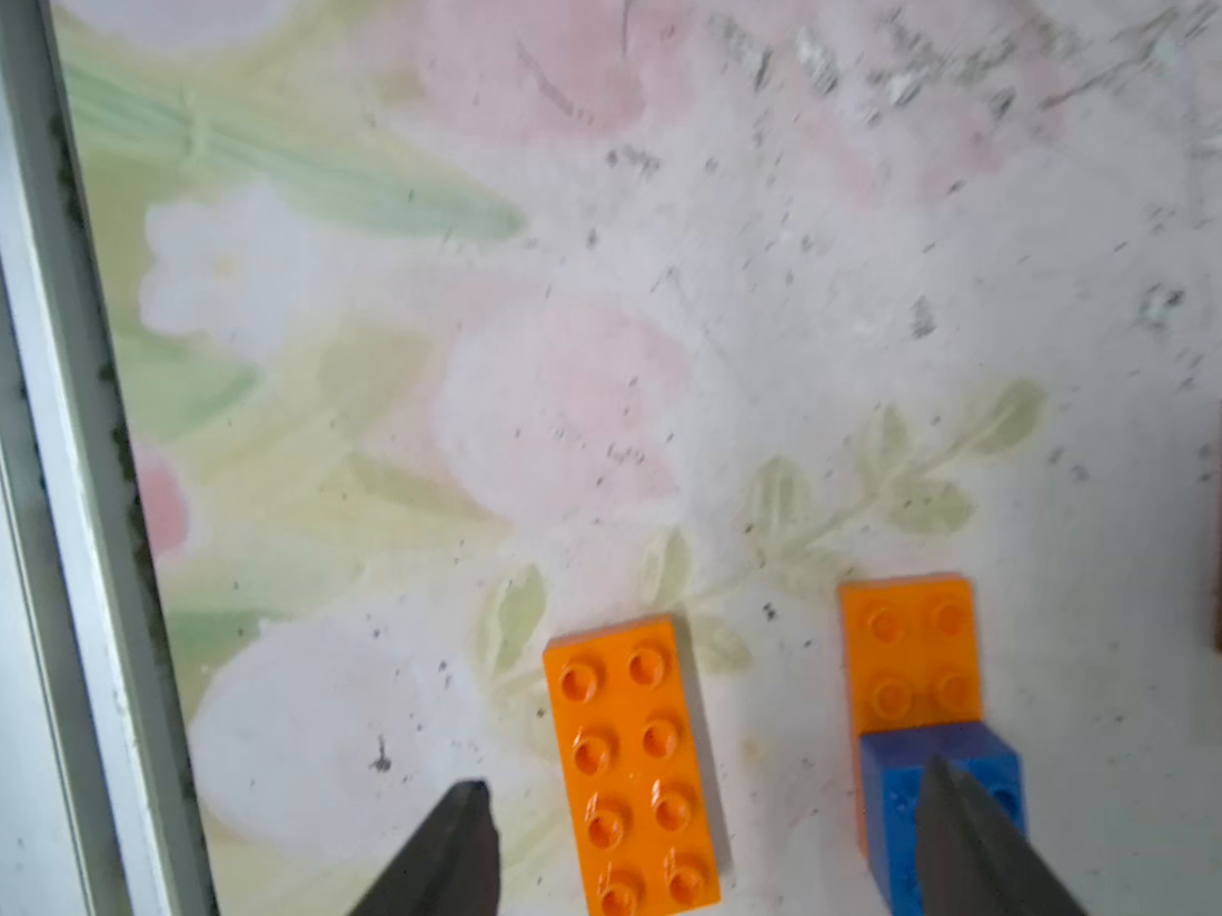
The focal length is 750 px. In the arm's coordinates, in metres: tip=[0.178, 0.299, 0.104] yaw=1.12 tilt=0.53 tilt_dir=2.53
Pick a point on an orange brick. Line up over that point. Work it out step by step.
Orange brick: at (626, 737)
Spot straight below the gripper: (671, 639)
Error right in the image ≈ -0.011 m
Error up in the image ≈ -0.022 m
Image right, in the arm's axes = (cos(yaw), sin(yaw)) = (cos(1.12), sin(1.12)) = (0.436, 0.900)
Image up, in the arm's axes = (-sin(yaw), cos(yaw)) = (-0.900, 0.436)
Move = error right × image right + error up × image up = -0.011 × (0.436, 0.900) + (-0.022) × (-0.900, 0.436) = (0.015, -0.019) m
Goal = tip + move = (0.178, 0.299) + (0.015, -0.019) = (0.193, 0.280) m
Distance to move = √(0.015² + (-0.019)²) = 0.024 m
Already lined up (within 0.02 m)? 0.024 ≥ 0.02, so no
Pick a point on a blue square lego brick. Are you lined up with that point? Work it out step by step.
Blue square lego brick: at (893, 752)
Spot straight below the gripper: (671, 639)
Error right in the image ≈ 0.050 m
Error up in the image ≈ -0.021 m
Image right, in the arm's axes = (cos(yaw), sin(yaw)) = (cos(1.12), sin(1.12)) = (0.436, 0.900)
Image up, in the arm's axes = (-sin(yaw), cos(yaw)) = (-0.900, 0.436)
Move = error right × image right + error up × image up = 0.050 × (0.436, 0.900) + (-0.021) × (-0.900, 0.436) = (0.041, 0.036) m
Goal = tip + move = (0.178, 0.299) + (0.041, 0.036) = (0.219, 0.335) m
Distance to move = √(0.041² + 0.036²) = 0.055 m
Lined up (within 0.02 m)? 0.055 ≥ 0.02, so no
